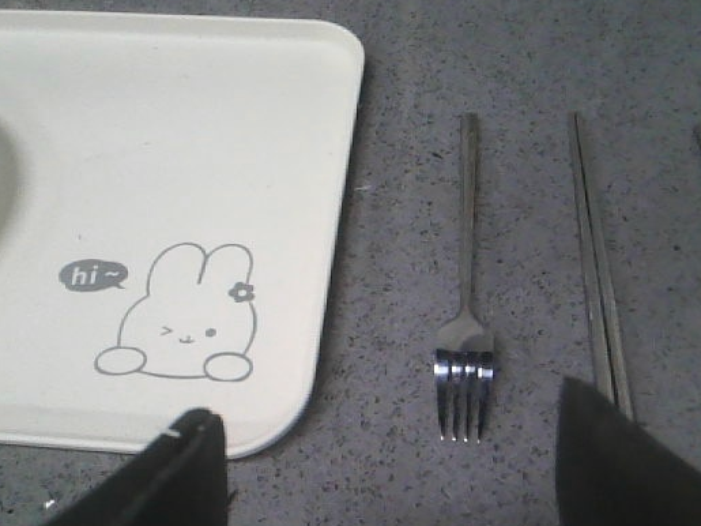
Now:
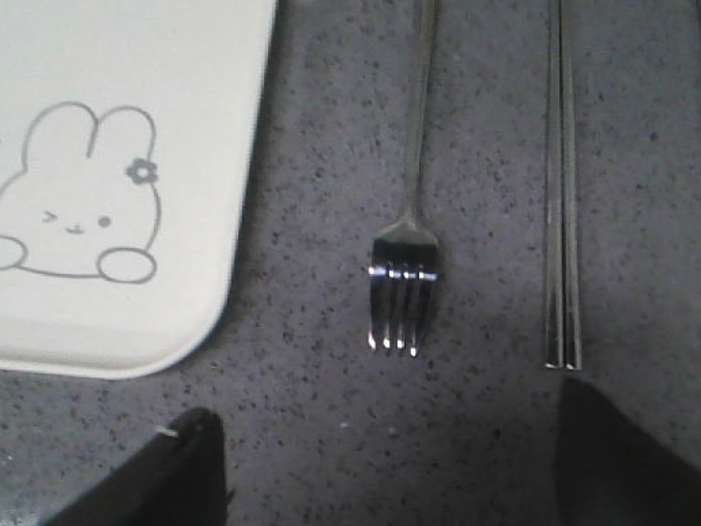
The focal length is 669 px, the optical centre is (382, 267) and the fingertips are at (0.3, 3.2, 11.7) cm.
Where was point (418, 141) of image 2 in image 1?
[469, 257]
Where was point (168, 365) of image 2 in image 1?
[258, 449]
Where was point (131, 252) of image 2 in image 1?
[231, 356]
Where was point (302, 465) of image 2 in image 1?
out of view
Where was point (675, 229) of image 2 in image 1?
out of view
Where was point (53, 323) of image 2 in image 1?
[165, 416]
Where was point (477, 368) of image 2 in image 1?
[539, 450]
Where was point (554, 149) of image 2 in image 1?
[588, 260]
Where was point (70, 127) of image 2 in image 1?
[185, 261]
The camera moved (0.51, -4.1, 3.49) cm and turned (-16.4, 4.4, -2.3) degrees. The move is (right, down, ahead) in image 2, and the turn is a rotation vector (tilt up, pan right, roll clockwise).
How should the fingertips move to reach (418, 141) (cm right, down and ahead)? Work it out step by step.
Match in image 1: (469, 257)
Lens distortion: small
Corrected for the turn = (469, 257) rotated by (16.4, -4.4, 2.3) degrees = (424, 63)
Disparity in y = 63 − 141 = -78 px
Pixels from centre = 63 − 267 = -204 px
Depth = (focal length × move down − pixels from centre × move ahead) / disparity = (669 × (-4.1) − (-204) × 3.49) / (-78) = (-2742.9 − (-711.96)) / (-78) = -2030.94 / (-78) = 26.0 cm
Right of the camera = (x − centre x) × depth / focal length = (418 − 382) × 26.0 / 669 = 1.4 cm
Down from the camera = (y − centre y) × depth / focal length = (141 − 267) × 26.0 / 669 = -4.9 cm
Offset = (right, down, depth) − fingertips = (1.4, -4.9, 26.0) − (0.3, 3.2, 11.7) = (1.1, -8.1, 14.3) cm
Between the fingers? no
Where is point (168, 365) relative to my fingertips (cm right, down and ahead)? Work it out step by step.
Match in image 1: (258, 449)
Lens distortion: small
Corrected for the turn = (258, 449) rotated by (16.4, -4.4, 2.3) degrees = (206, 249)
Disparity in y = 249 − 365 = -116 px
Pixels from centre = 249 − 267 = -18 px
Depth = (focal length × move down − pixels from centre × move ahead) / disparity = (669 × (-4.1) − (-18) × 3.49) / (-116) = (-2742.9 − (-62.82)) / (-116) = -2680.08 / (-116) = 23.1 cm
Right of the camera = (x − centre x) × depth / focal length = (168 − 382) × 23.1 / 669 = -7.4 cm
Down from the camera = (y − centre y) × depth / focal length = (365 − 267) × 23.1 / 669 = 3.4 cm
Offset = (right, down, depth) − fingertips = (-7.4, 3.4, 23.1) − (0.3, 3.2, 11.7) = (-7.7, 0.2, 11.4) cm
Between the fingers? no
